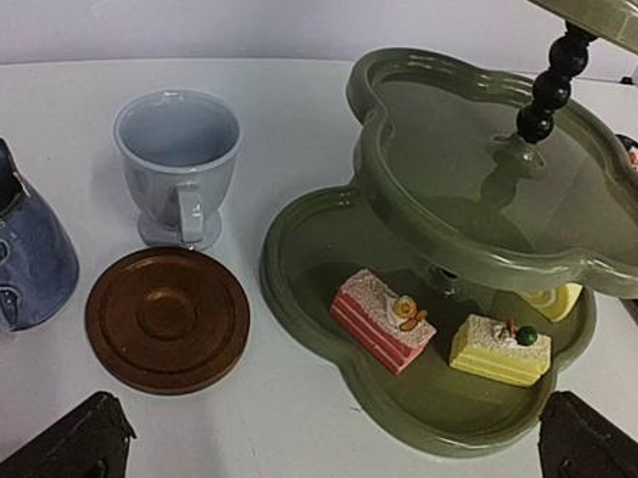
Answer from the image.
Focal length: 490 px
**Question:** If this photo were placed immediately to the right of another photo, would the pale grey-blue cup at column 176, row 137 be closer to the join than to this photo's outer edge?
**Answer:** yes

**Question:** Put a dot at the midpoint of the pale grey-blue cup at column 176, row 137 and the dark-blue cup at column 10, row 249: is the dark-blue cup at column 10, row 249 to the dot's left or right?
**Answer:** left

